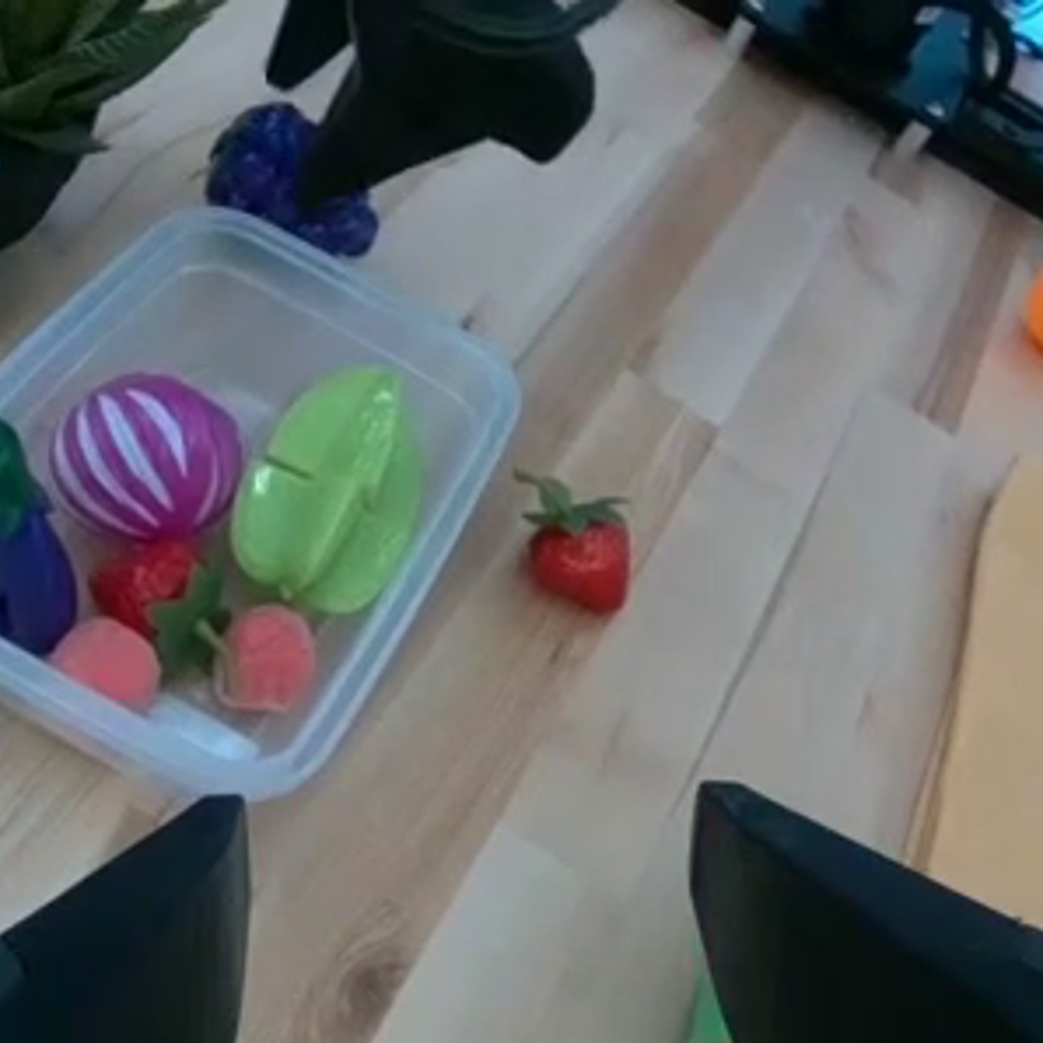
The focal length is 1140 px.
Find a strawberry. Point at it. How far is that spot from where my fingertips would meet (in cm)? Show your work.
Where the fingertips would meet: at (466, 839), depth ~ 11.0 cm
Strawberry: at (579, 547), depth ~ 35.1 cm
Forward = object depth - fingertip depth = 35.1 - 11.0 = 24.1 cm
Right of the fingertips ~ 5.7 cm
Down from the fingertips ~ -4.8 cm
Total distance = sqrt(forward**2 + right**2 + down**2) = sqrt(24.1**2 + 5.7**2 + (-4.8)**2) = 25.2 cm
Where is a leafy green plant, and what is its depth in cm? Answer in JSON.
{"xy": [43, 89], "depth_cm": 31.7}
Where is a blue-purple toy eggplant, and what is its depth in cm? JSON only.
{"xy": [5, 575], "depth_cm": 26.5}
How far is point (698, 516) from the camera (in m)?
0.409
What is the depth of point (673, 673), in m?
0.367
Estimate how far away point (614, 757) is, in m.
0.344
